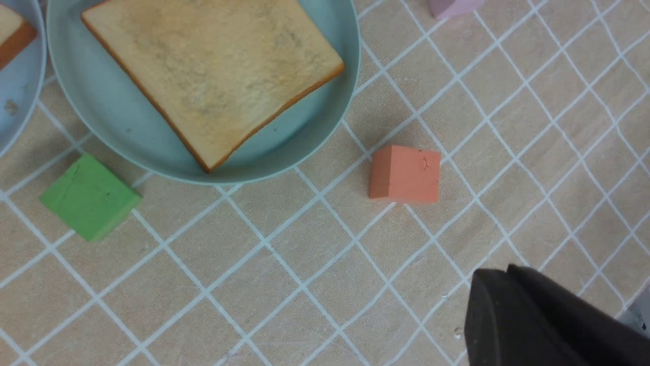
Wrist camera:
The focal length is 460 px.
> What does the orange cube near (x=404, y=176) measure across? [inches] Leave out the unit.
1.8
